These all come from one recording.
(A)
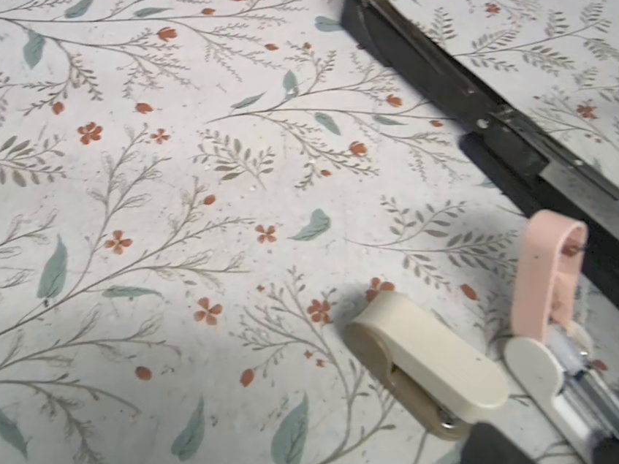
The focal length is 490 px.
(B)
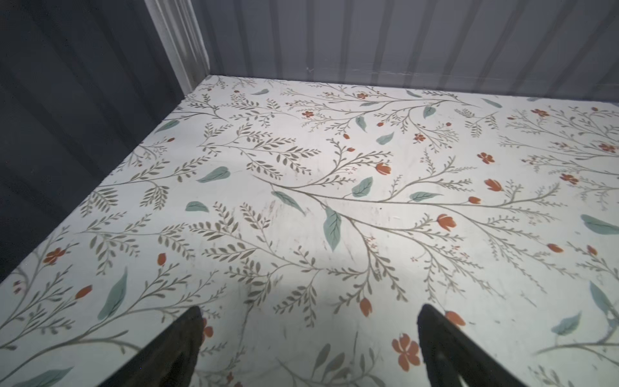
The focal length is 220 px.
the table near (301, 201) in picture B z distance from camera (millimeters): 203
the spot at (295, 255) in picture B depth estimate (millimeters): 170
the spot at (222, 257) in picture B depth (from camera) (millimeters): 169
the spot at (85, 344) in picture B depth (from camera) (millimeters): 134
